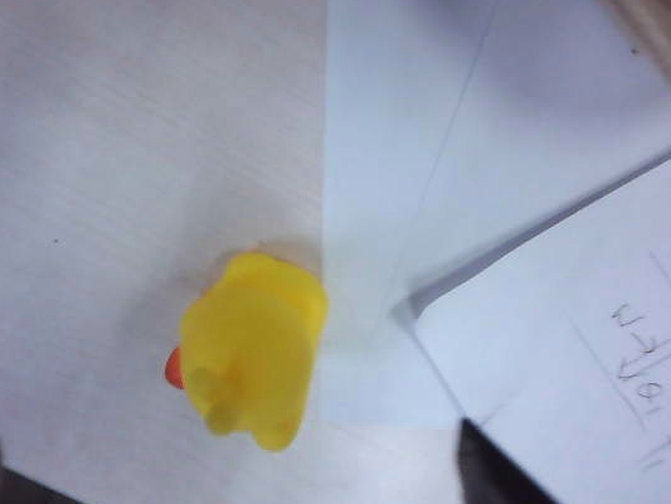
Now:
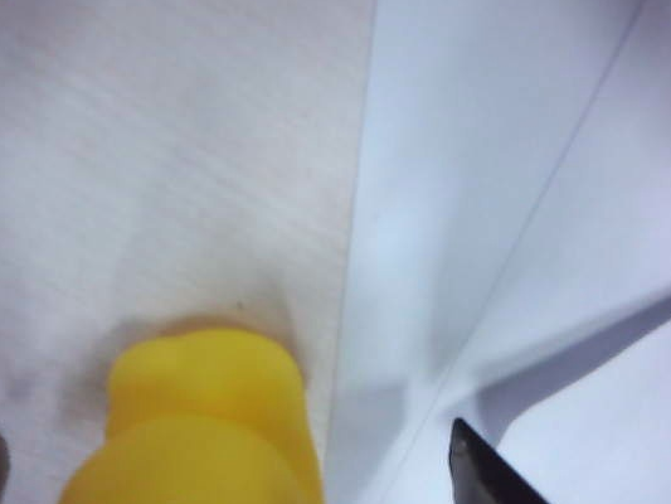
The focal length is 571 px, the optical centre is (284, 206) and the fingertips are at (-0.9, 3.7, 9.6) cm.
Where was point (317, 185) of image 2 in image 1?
[301, 168]
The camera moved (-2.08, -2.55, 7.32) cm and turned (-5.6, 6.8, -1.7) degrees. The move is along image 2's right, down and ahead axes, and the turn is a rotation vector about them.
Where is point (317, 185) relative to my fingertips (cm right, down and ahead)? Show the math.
Same point in image 1: (301, 168)
Lens distortion: small
Corrected for the turn = (301, 168) rotated by (5.6, -6.8, 1.7) degrees = (235, 111)
Shift in x = 235 − 317 = -82 px
Pixels from centre = 235 − 284 = -49 px
Depth = (focal length × move right − pixels from centre × move ahead) ÷ shift = (571 × (-2.08) − (-49) × 7.32) ÷ (-82) = (-1187.68 − (-358.68)) ÷ (-82) = -829 ÷ (-82) = 10.1 cm
Right of the camera = (x − centre x) × depth ÷ focal length = (317 − 284) × 10.1 ÷ 571 = 0.6 cm
Down from the camera = (y − centre y) × depth ÷ focal length = (185 − 206) × 10.1 ÷ 571 = -0.4 cm
Offset = (right, down, depth) − fingertips = (0.6, -0.4, 10.1) − (-0.9, 3.7, 9.6) = (1.5, -4.1, 0.5) cm
Between the fingers? no
